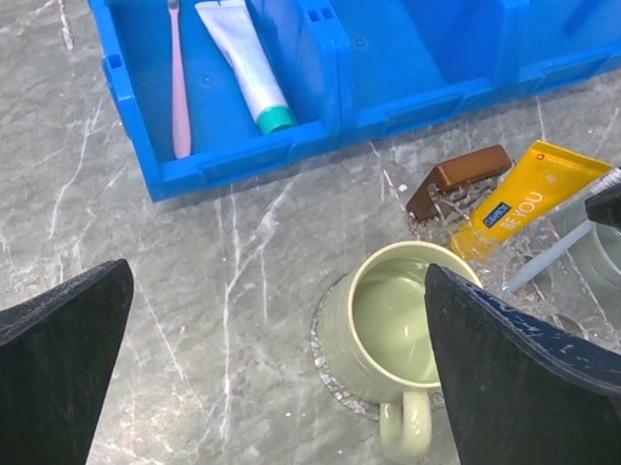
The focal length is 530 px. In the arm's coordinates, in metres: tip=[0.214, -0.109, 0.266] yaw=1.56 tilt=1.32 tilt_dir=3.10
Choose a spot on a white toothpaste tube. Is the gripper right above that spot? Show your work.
White toothpaste tube: pixel (225, 16)
Where the gripper would land: (246, 384)
Offset right in the picture ~ -0.036 m
Offset up in the picture ~ 0.323 m
Picture right, in the arm's axes = (cos(yaw), sin(yaw)) = (cos(1.56), sin(1.56)) = (0.011, 1.000)
Picture up, in the arm's axes = (-sin(yaw), cos(yaw)) = (-1.000, 0.011)
Move = offset right * picture right + offset up * picture up = -0.036 * (0.011, 1.000) + 0.323 * (-1.000, 0.011) = (-0.323, -0.032) m
Target = tip + move = (0.214, -0.109) + (-0.323, -0.032) = (-0.109, -0.141) m
Length of the move = sqrt((-0.323)**2 + (-0.032)**2) = 0.325 m
Lined up (within 0.02 m)? 0.325 >= 0.02, so no
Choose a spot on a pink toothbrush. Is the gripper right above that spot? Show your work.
Pink toothbrush: pixel (182, 124)
Where the gripper would land: (246, 384)
Offset right in the picture ~ -0.064 m
Offset up in the picture ~ 0.208 m
Picture right, in the arm's axes = (cos(yaw), sin(yaw)) = (cos(1.56), sin(1.56)) = (0.011, 1.000)
Picture up, in the arm's axes = (-sin(yaw), cos(yaw)) = (-1.000, 0.011)
Move = offset right * picture right + offset up * picture up = -0.064 * (0.011, 1.000) + 0.208 * (-1.000, 0.011) = (-0.209, -0.062) m
Target = tip + move = (0.214, -0.109) + (-0.209, -0.062) = (0.005, -0.171) m
Length of the move = sqrt((-0.209)**2 + (-0.062)**2) = 0.218 m
Lined up (within 0.02 m)? 0.218 >= 0.02, so no
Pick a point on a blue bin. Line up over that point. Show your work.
Blue bin: pixel (429, 18)
Where the gripper would land: (246, 384)
Offset right in the picture ~ 0.155 m
Offset up in the picture ~ 0.330 m
Picture right, in the arm's axes = (cos(yaw), sin(yaw)) = (cos(1.56), sin(1.56)) = (0.011, 1.000)
Picture up, in the arm's axes = (-sin(yaw), cos(yaw)) = (-1.000, 0.011)
Move = offset right * picture right + offset up * picture up = 0.155 * (0.011, 1.000) + 0.330 * (-1.000, 0.011) = (-0.328, 0.159) m
Target = tip + move = (0.214, -0.109) + (-0.328, 0.159) = (-0.114, 0.050) m
Length of the move = sqrt((-0.328)**2 + 0.159**2) = 0.365 m
Lined up already (within 0.02 m)? 0.365 >= 0.02, so no
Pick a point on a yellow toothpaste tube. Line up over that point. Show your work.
Yellow toothpaste tube: pixel (551, 174)
Where the gripper would land: (246, 384)
Offset right in the picture ~ 0.168 m
Offset up in the picture ~ 0.104 m
Picture right, in the arm's axes = (cos(yaw), sin(yaw)) = (cos(1.56), sin(1.56)) = (0.011, 1.000)
Picture up, in the arm's axes = (-sin(yaw), cos(yaw)) = (-1.000, 0.011)
Move = offset right * picture right + offset up * picture up = 0.168 * (0.011, 1.000) + 0.104 * (-1.000, 0.011) = (-0.102, 0.169) m
Target = tip + move = (0.214, -0.109) + (-0.102, 0.169) = (0.112, 0.060) m
Length of the move = sqrt((-0.102)**2 + 0.169**2) = 0.197 m
Lined up already (within 0.02 m)? 0.197 >= 0.02, so no
